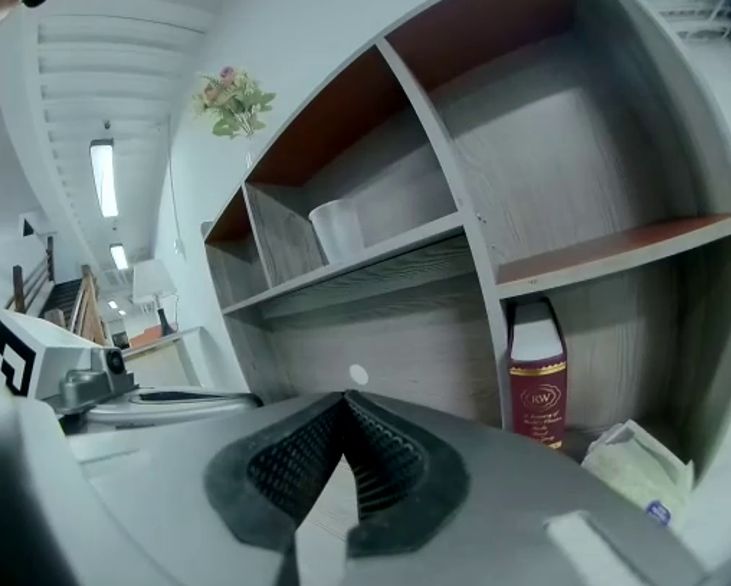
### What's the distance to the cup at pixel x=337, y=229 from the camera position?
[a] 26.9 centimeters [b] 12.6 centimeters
a

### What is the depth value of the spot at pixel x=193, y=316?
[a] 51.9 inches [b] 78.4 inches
a

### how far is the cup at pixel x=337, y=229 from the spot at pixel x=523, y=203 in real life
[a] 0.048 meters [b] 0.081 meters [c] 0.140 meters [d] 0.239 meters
d

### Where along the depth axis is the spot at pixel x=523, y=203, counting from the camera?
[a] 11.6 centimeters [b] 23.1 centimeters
b

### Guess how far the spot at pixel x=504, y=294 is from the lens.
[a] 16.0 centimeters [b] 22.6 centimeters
a

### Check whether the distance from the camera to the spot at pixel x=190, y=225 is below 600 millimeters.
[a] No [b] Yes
a

